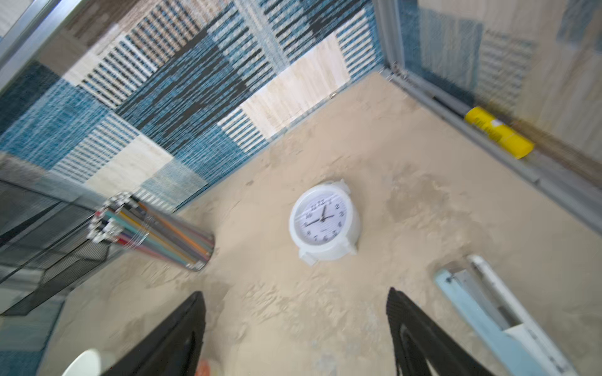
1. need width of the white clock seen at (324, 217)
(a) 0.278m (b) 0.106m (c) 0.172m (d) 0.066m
b
